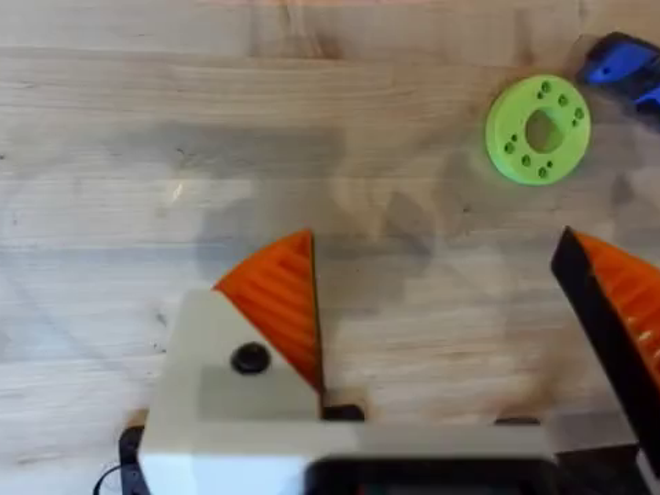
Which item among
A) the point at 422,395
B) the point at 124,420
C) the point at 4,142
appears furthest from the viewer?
the point at 422,395

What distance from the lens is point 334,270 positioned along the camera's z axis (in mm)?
395

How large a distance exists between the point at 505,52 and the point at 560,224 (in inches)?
5.85

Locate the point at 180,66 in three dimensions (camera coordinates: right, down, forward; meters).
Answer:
(-0.104, -0.126, 0.348)

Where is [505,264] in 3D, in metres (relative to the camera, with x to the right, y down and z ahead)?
(0.147, 0.015, 0.426)

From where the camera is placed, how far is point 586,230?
1.432 ft

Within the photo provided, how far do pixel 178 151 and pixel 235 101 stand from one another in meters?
0.06

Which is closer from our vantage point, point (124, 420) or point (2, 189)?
point (2, 189)

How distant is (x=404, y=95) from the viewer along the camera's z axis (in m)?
0.38

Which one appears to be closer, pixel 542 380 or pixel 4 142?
pixel 4 142

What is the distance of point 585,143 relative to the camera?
40.0 cm

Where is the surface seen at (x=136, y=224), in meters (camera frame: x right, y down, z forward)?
(-0.141, -0.016, 0.361)

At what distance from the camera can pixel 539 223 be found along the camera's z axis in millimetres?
425

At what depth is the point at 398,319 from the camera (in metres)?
0.41

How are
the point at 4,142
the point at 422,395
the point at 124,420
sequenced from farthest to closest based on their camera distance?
the point at 422,395
the point at 124,420
the point at 4,142

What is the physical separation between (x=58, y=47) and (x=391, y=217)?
0.26 meters

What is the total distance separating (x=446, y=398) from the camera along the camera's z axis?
0.44 m

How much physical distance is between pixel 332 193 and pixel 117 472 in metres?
0.28

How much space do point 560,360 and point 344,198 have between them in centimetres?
25.1

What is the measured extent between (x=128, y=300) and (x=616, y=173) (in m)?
0.41

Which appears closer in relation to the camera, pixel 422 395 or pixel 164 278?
pixel 164 278

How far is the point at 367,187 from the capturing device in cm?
38.9

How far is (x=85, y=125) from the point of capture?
0.34 m
